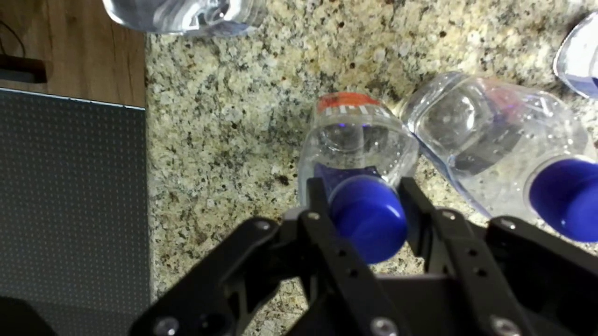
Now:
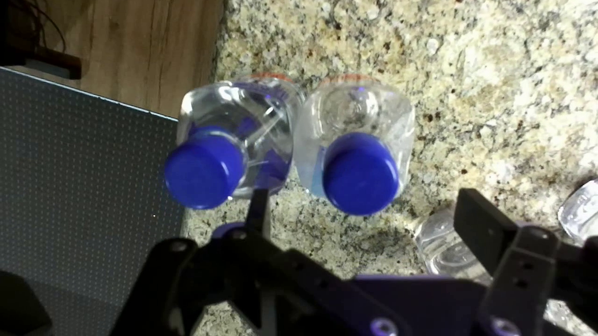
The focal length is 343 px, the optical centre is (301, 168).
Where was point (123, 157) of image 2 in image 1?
[104, 157]
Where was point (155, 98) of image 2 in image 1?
[127, 90]
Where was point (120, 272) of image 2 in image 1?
[122, 278]
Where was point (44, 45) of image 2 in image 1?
[3, 52]
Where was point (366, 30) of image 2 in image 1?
out of view
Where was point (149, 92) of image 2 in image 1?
[120, 85]
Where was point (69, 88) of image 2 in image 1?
[37, 94]
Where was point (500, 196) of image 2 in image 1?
[486, 57]
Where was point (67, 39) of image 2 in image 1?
[25, 42]
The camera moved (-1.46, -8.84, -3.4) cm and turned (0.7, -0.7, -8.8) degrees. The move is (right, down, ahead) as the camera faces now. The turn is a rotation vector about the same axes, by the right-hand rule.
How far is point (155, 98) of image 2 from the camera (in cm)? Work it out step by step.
Same point in image 1: (127, 90)
Lens distortion: small
With the camera's turn undone = (127, 90) rotated by (-0.7, 0.7, 8.8) degrees = (146, 70)
Parallax in y = 70 - 98 = -28 px
Pixels from centre = 70 - 168 = -98 px
Depth = (focal length × move down - pixels from centre × move ahead) / parallax = (343 × (-8.84) - (-98) × (-3.4)) / (-28) = (-3032.12 - 333.2) / (-28) = -3365.32 / (-28) = 120.2 cm
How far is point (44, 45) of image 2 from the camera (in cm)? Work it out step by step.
Same point in image 1: (3, 52)
Lens distortion: small
With the camera's turn undone = (3, 52) rotated by (-0.7, 0.7, 8.8) degrees = (32, 15)
Parallax in y = 15 - 45 = -30 px
Pixels from centre = 15 - 168 = -153 px
Depth = (focal length × move down - pixels from centre × move ahead) / parallax = (343 × (-8.84) - (-153) × (-3.4)) / (-30) = (-3032.12 - 520.2) / (-30) = -3552.32 / (-30) = 118.4 cm
